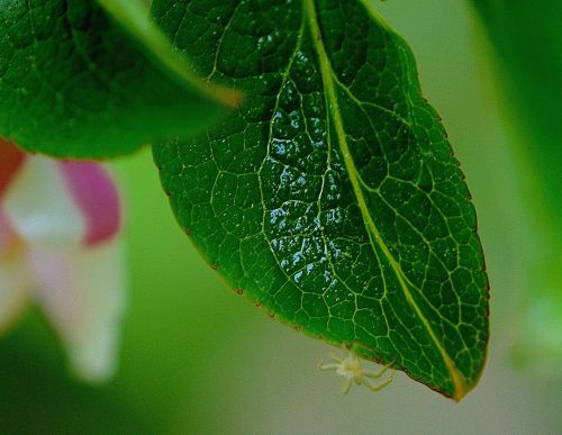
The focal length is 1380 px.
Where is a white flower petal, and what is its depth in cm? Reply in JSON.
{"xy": [84, 304], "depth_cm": 12.7}
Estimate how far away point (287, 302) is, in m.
0.093
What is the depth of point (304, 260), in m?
0.093
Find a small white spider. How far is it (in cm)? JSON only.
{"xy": [356, 371], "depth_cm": 10.8}
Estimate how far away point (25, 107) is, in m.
0.083
